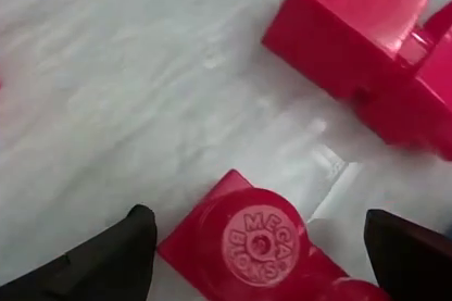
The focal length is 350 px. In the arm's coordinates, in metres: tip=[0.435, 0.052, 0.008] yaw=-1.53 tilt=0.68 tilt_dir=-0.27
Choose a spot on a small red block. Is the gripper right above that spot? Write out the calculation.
Small red block: at (260, 247)
Where the gripper would land: (261, 231)
Offset right in the picture ≈ -0.009 m
Offset up in the picture ≈ -0.007 m
Picture right, in the arm's axes = (cos(yaw), sin(yaw)) = (cos(-1.53), sin(-1.53)) = (0.041, -0.999)
Picture up, in the arm's axes = (-sin(yaw), cos(yaw)) = (0.999, 0.041)
Move = offset right * picture right + offset up * picture up = -0.009 * (0.041, -0.999) + (-0.007) * (0.999, 0.041) = (-0.007, 0.009) m
Target = tip + move = (0.435, 0.052) + (-0.007, 0.009) = (0.428, 0.061) m
Distance to move = sqrt((-0.007)^2 + 0.009^2) = 0.011 m
Lined up (within 0.02 m)? 0.011 < 0.02, so yes
